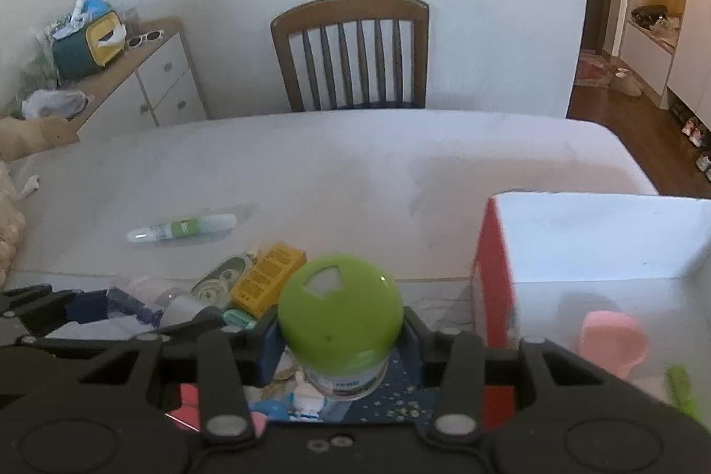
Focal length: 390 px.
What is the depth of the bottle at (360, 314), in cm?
12.6
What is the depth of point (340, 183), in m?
0.456
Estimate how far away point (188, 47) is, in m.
1.115
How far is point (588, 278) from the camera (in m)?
0.317
